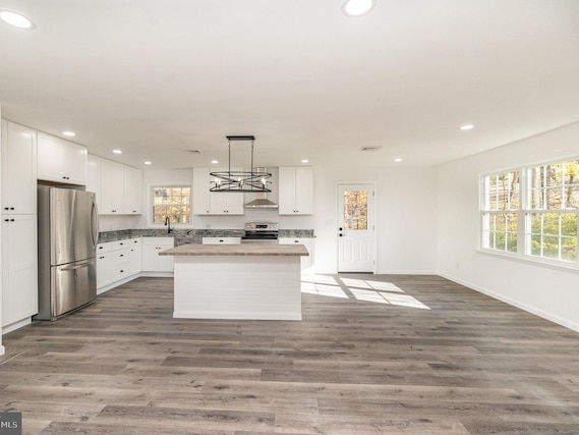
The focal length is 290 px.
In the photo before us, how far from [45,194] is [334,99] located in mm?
3649

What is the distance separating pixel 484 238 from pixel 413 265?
1691 millimetres

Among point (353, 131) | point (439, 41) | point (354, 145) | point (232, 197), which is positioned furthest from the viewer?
point (232, 197)

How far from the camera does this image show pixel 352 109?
2.91m

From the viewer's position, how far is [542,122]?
3.46m

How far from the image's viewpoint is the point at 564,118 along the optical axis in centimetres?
333

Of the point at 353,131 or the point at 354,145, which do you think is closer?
the point at 353,131

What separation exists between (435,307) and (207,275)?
10.8ft

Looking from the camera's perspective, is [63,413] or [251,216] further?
[251,216]

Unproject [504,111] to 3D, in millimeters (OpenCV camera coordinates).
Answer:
(2185, -1082, 3059)

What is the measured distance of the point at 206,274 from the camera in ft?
12.4

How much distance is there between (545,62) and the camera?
210 centimetres

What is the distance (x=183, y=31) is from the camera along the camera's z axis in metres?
1.64

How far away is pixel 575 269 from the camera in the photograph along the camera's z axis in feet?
11.5

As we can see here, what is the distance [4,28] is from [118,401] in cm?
248

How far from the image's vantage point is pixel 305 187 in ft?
20.6

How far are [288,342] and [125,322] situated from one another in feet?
6.94

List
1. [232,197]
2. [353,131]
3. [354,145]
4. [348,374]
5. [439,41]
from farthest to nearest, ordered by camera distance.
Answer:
[232,197], [354,145], [353,131], [348,374], [439,41]

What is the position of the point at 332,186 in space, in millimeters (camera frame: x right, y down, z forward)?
(944, -686, 6547)

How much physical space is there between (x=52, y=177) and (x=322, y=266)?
5068 mm

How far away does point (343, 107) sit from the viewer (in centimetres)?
285

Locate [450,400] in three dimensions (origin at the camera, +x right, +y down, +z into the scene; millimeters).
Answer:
(1159, 1327, 2152)

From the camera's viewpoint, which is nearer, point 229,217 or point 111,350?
point 111,350
